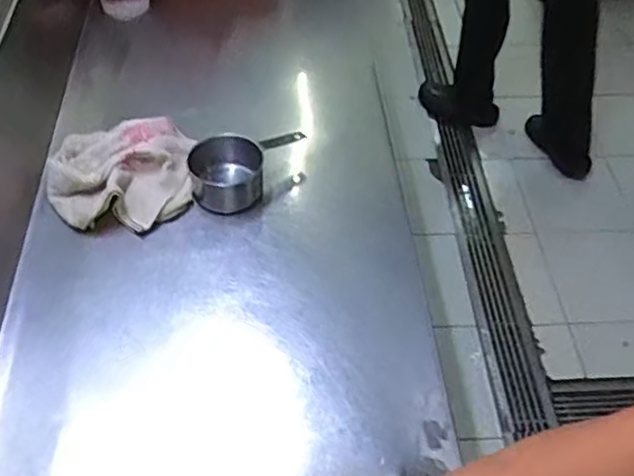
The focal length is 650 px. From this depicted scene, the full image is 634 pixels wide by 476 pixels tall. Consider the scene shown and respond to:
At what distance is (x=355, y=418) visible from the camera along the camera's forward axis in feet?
1.917

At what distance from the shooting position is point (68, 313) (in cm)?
65.1

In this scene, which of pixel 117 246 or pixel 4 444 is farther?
pixel 117 246

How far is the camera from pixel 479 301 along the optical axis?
5.264ft

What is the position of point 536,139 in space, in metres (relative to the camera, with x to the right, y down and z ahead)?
(0.620, -0.278, 1.842)

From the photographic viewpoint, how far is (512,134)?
6.147 ft

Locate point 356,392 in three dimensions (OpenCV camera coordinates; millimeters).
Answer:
(37, 142, 602)

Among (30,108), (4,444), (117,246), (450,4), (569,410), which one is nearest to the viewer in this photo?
(4,444)

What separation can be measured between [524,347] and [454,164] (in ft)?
1.773

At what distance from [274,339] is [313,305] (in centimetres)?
5.3

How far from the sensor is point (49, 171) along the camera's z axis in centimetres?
72.1

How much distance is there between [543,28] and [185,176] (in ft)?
4.347

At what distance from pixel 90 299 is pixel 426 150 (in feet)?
4.221

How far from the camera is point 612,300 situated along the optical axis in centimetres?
159.8

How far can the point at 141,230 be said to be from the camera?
0.709 m

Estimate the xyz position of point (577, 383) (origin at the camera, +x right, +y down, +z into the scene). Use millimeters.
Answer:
(599, 333, 1498)

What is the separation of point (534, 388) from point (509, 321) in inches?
6.72

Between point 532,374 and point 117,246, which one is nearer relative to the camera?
point 117,246

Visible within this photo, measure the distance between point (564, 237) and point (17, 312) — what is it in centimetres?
138.5

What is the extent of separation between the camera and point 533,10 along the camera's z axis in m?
1.688

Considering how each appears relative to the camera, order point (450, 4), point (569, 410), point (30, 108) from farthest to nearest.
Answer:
point (450, 4) > point (569, 410) > point (30, 108)

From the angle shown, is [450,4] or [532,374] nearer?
[532,374]

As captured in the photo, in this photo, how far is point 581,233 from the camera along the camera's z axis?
1.670m
